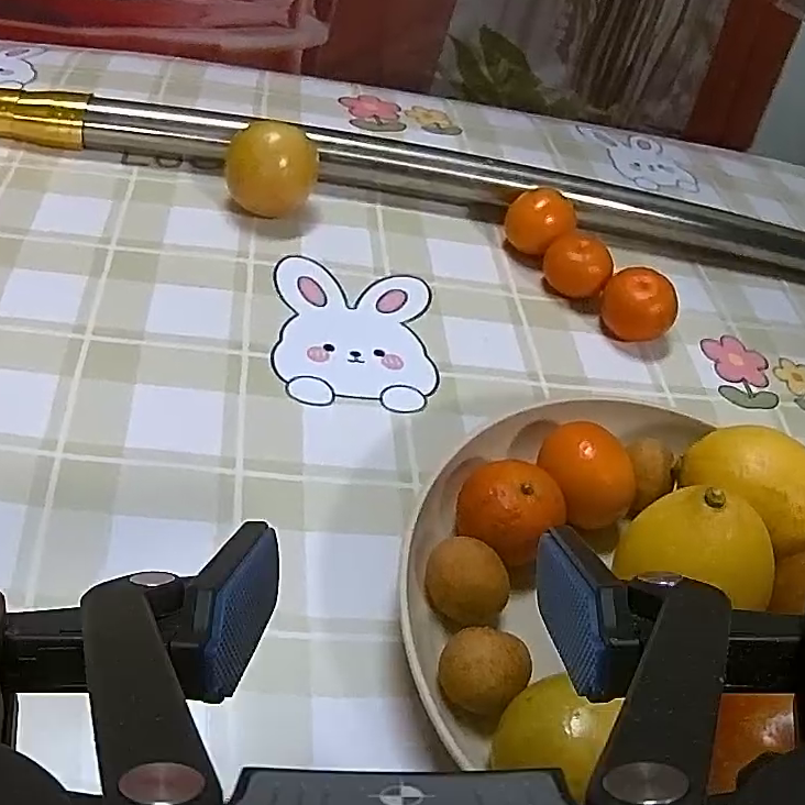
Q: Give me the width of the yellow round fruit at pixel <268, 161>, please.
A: 4.5 cm
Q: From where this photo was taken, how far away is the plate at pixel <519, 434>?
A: 30.0 cm
